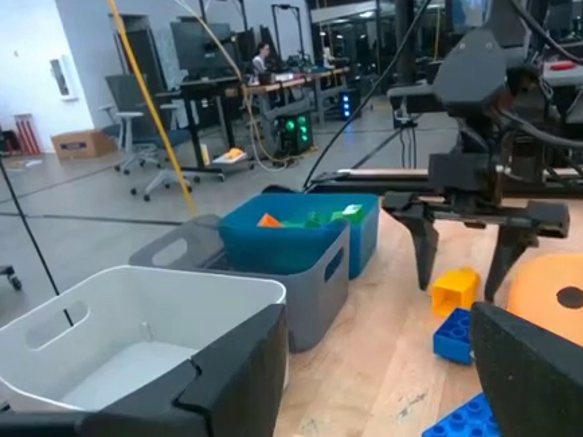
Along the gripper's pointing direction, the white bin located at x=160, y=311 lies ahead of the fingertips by 10.3 inches.
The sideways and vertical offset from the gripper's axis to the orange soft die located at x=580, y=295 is 5.6 inches to the right and 2.7 inches down.
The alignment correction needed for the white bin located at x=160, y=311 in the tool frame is 6.9 inches to the left and 5.7 inches down.
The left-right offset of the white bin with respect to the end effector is 6.9 inches to the left.
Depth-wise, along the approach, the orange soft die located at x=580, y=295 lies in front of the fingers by 5.8 inches.
